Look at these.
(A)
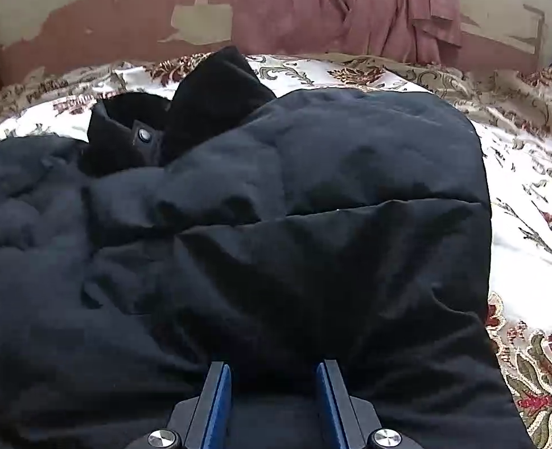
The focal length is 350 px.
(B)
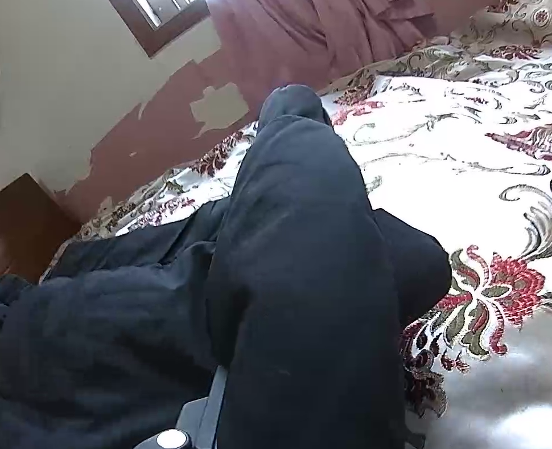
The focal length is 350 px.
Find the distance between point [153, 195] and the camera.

105.5cm.

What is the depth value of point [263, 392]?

7.1cm.

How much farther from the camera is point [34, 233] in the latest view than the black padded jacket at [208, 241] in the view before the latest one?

122.2cm.

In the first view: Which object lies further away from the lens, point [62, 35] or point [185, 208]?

Point [62, 35].

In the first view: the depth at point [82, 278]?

14.7cm.

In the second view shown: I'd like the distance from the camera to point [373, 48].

99.9cm.

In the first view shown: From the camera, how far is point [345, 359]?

11.4cm.

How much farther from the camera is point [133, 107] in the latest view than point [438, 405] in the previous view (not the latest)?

121.5cm.

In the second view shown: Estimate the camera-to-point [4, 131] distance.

137.4cm.

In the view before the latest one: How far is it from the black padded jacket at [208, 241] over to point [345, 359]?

6.7cm.

